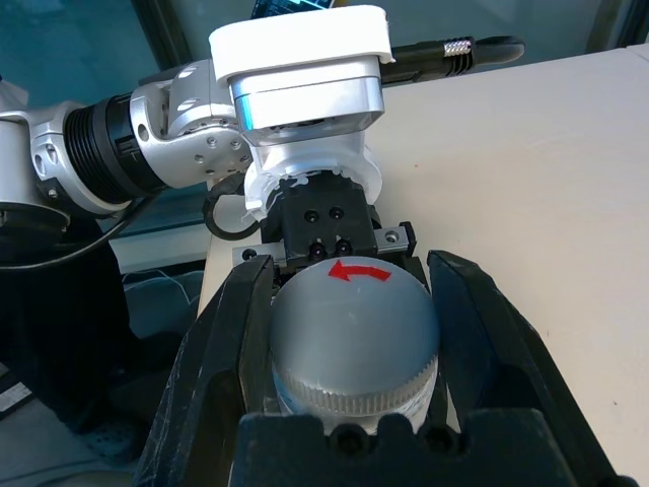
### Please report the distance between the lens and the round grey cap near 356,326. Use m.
Around 0.113 m

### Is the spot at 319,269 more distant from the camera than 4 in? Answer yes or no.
Yes

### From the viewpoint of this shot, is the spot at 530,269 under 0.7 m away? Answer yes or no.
Yes

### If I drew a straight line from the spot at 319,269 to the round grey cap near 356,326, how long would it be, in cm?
Around 2.5 cm

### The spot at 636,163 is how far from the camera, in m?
Around 0.419 m

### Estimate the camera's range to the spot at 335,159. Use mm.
Around 178 mm

